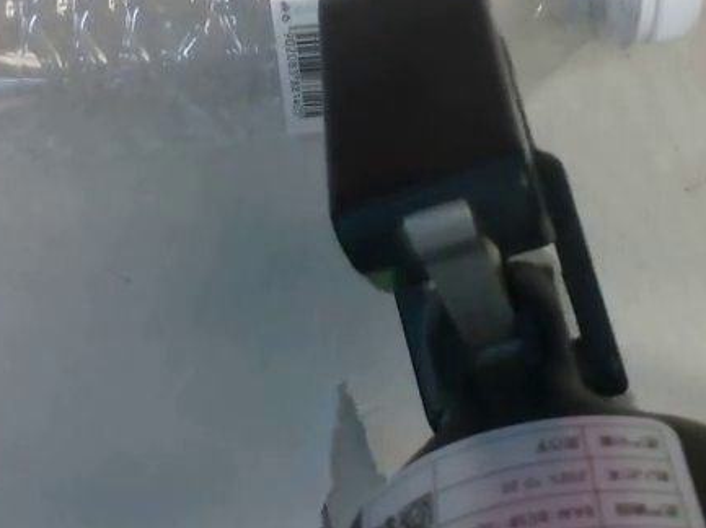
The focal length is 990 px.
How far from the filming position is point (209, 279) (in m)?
0.389

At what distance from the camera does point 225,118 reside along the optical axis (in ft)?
1.080

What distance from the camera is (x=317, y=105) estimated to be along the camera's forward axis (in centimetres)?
27.6

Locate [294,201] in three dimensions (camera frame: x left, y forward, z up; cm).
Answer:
(2.2, 36.9, 2.3)

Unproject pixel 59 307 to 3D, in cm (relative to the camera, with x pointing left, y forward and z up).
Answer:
(11.5, 39.4, -1.7)

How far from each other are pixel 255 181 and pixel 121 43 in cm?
10.1

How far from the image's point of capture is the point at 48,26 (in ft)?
0.878

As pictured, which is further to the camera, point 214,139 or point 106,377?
point 106,377

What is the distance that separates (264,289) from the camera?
15.48 inches

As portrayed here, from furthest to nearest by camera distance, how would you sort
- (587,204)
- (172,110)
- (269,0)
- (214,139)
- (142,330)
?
(142,330)
(587,204)
(214,139)
(172,110)
(269,0)

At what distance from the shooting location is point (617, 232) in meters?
0.385

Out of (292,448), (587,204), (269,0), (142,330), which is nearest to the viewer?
(269,0)

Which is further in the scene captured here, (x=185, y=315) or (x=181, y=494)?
(x=181, y=494)

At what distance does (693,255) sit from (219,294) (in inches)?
7.45

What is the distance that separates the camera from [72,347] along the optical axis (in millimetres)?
407

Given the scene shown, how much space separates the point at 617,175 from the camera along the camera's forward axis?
0.369 metres

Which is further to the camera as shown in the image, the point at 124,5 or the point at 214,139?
the point at 214,139

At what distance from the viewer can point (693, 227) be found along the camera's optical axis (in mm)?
385

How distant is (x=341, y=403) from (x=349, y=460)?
3.8 centimetres

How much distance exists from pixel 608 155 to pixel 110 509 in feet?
0.916

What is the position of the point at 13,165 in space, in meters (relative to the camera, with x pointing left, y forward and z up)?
(0.119, 0.355, 0.035)

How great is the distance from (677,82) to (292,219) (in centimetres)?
14.6

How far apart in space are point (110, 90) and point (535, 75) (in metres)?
0.142
